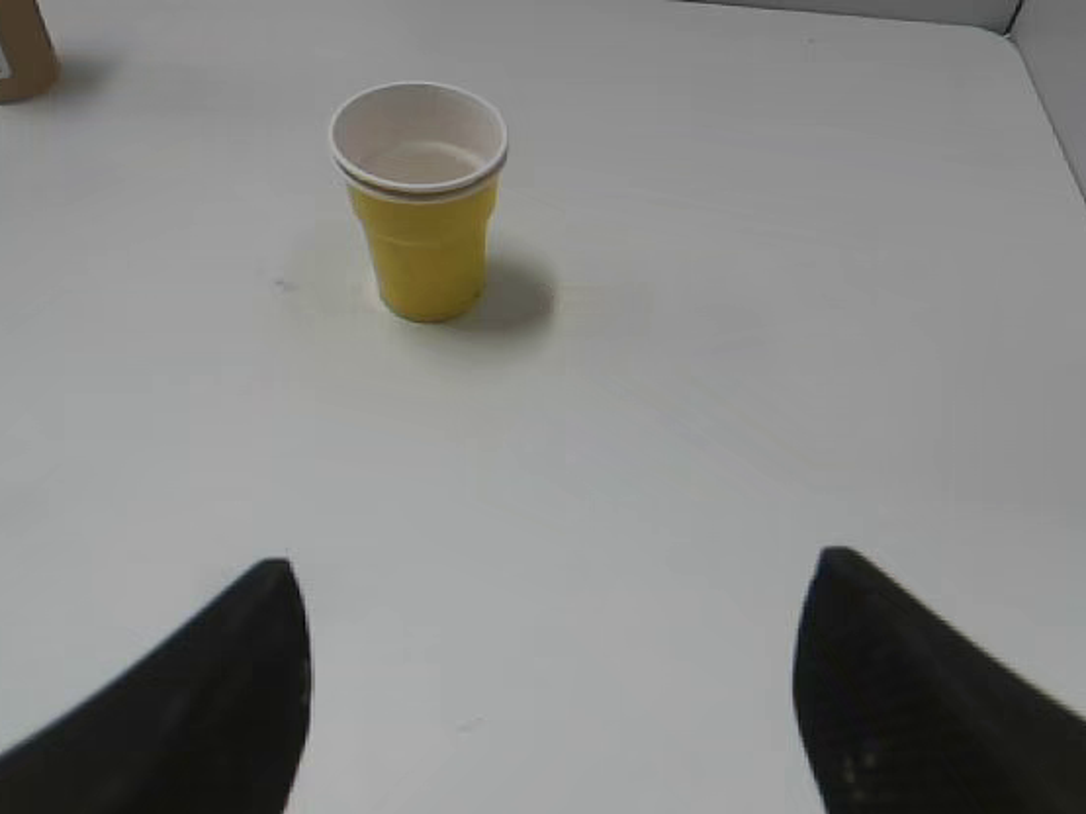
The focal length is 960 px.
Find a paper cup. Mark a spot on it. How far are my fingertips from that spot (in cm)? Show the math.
Where the fingertips would meet: at (560, 635), depth ≈ 12.1 cm
Paper cup: at (419, 147), depth ≈ 41.6 cm
Forward = object depth - fingertip depth = 41.6 - 12.1 = 29.5 cm
Right of the fingertips ≈ -6.4 cm
Down from the fingertips ≈ -14.9 cm
Total distance = √(forward² + right² + down²) = √(29.5² + (-6.4)² + (-14.9)²) = 33.7 cm
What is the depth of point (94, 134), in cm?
49.4
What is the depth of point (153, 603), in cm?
33.6
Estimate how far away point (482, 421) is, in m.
0.394
